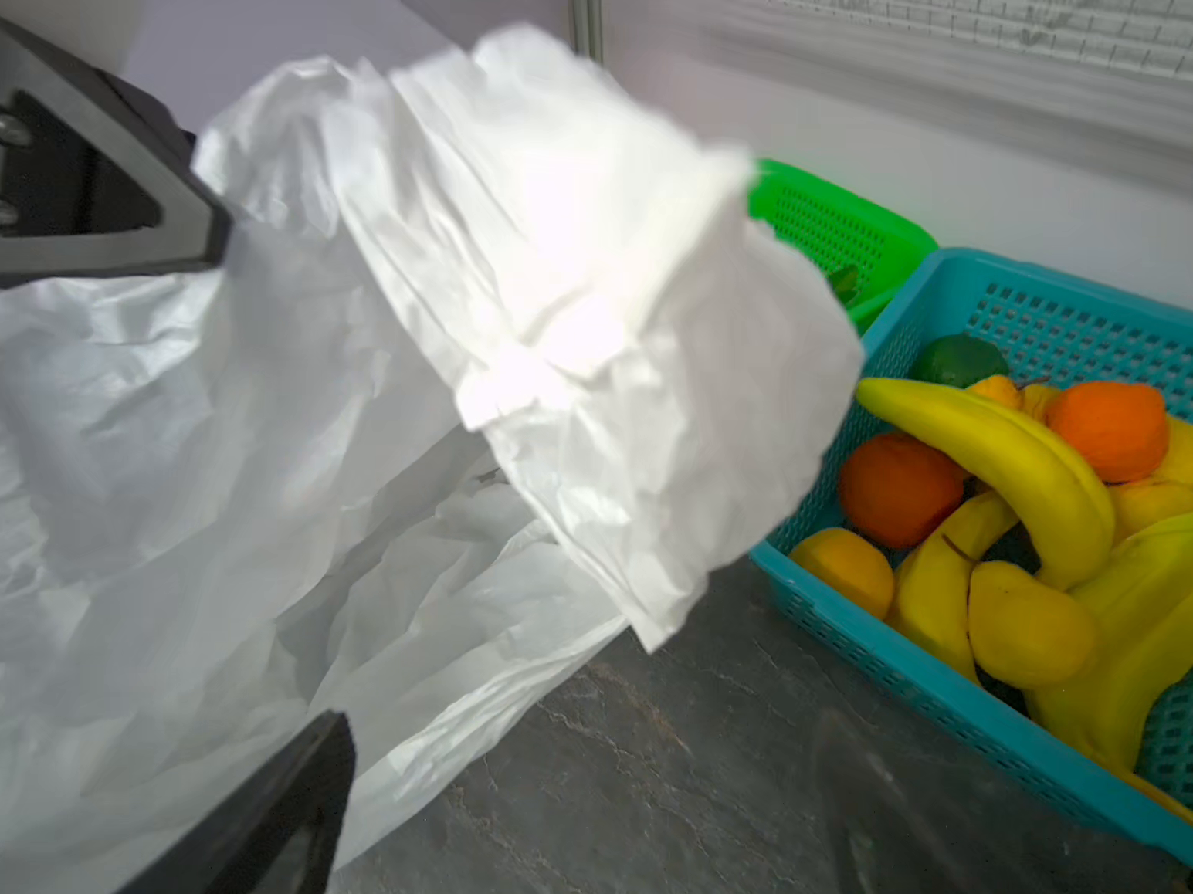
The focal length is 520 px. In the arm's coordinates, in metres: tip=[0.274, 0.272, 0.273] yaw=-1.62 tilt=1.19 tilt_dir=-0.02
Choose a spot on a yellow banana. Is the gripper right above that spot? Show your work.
Yellow banana: at (987, 435)
Going straight down, the gripper lands at: (615, 869)
Gap right in the image: about 0.223 m
Gap up in the image: about 0.170 m
Image right, in the arm's axes = (cos(yaw), sin(yaw)) = (cos(-1.62), sin(-1.62)) = (-0.049, -0.999)
Image up, in the arm's axes = (-sin(yaw), cos(yaw)) = (0.999, -0.049)
Move = gap right * image right + gap up * image up = 0.223 * (-0.049, -0.999) + 0.170 * (0.999, -0.049) = (0.159, -0.231) m
Goal = tip + move = (0.274, 0.272) + (0.159, -0.231) = (0.433, 0.041) m
Distance to move = sqrt(0.159^2 + (-0.231)^2) = 0.280 m
Lined up (within 0.02 m)? 0.280 >= 0.02, so no
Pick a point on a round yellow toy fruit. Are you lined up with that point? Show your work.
Round yellow toy fruit: at (833, 554)
Going straight down, the gripper lands at: (615, 869)
Gap right in the image: about 0.148 m
Gap up in the image: about 0.143 m
Image right, in the arm's axes = (cos(yaw), sin(yaw)) = (cos(-1.62), sin(-1.62)) = (-0.049, -0.999)
Image up, in the arm's axes = (-sin(yaw), cos(yaw)) = (0.999, -0.049)
Move = gap right * image right + gap up * image up = 0.148 * (-0.049, -0.999) + 0.143 * (0.999, -0.049) = (0.136, -0.155) m
Goal = tip + move = (0.274, 0.272) + (0.136, -0.155) = (0.410, 0.117) m
Distance to move = sqrt(0.136^2 + (-0.155)^2) = 0.206 m
Lined up (within 0.02 m)? 0.206 >= 0.02, so no
